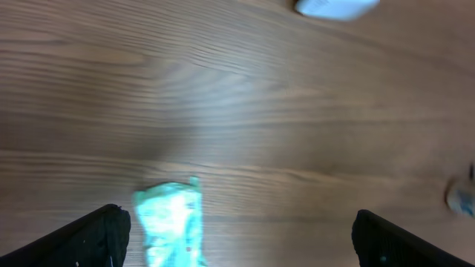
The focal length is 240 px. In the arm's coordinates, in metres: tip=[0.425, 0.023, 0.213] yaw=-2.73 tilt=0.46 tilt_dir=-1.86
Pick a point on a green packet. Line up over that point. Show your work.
Green packet: pixel (167, 204)
Where the gripper would land: (183, 142)
Gap right in the picture ≈ -0.022 m
Gap up in the picture ≈ -0.070 m
Picture right, in the arm's axes = (cos(yaw), sin(yaw)) = (cos(-2.73), sin(-2.73)) = (-0.916, -0.400)
Picture up, in the arm's axes = (-sin(yaw), cos(yaw)) = (0.400, -0.916)
Move = gap right × picture right + gap up × picture up = -0.022 × (-0.916, -0.400) + (-0.070) × (0.400, -0.916) = (-0.008, 0.073) m
Target = tip + move = (0.425, 0.023) + (-0.008, 0.073) = (0.417, 0.096) m
Distance to move = √((-0.008)² + 0.073²) = 0.073 m
Already lined up (within 0.02 m)? 0.073 ≥ 0.02, so no
